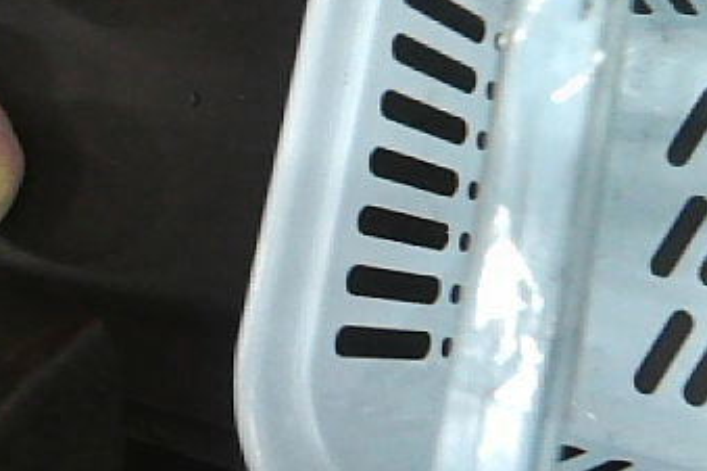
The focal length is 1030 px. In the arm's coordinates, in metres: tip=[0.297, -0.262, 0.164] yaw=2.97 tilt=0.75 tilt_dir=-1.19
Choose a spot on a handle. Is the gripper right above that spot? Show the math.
Handle: at (555, 88)
Going straight down, the gripper lands at: (489, 383)
Gap right in the picture: about 0.009 m
Gap up in the picture: about 0.034 m
Picture right, in the arm's axes = (cos(yaw), sin(yaw)) = (cos(2.97), sin(2.97)) = (-0.985, 0.171)
Picture up, in the arm's axes = (-sin(yaw), cos(yaw)) = (-0.171, -0.985)
Move = gap right * picture right + gap up * picture up = 0.009 * (-0.985, 0.171) + 0.034 * (-0.171, -0.985) = (-0.015, -0.032) m
Goal = tip + move = (0.297, -0.262) + (-0.015, -0.032) = (0.282, -0.294) m
Length of the move = sqrt((-0.015)^2 + (-0.032)^2) = 0.035 m
Lined up (within 0.02 m)? 0.035 >= 0.02, so no
